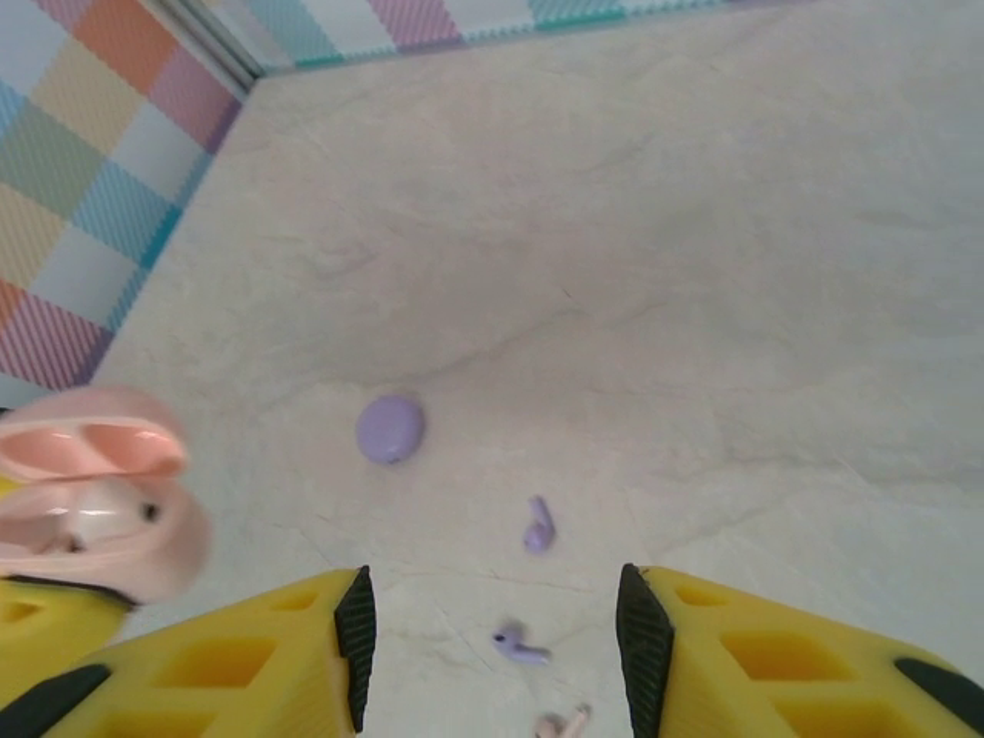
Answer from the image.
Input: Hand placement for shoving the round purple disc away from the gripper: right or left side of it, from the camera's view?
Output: right
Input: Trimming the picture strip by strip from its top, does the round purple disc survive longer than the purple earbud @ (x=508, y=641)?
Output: no
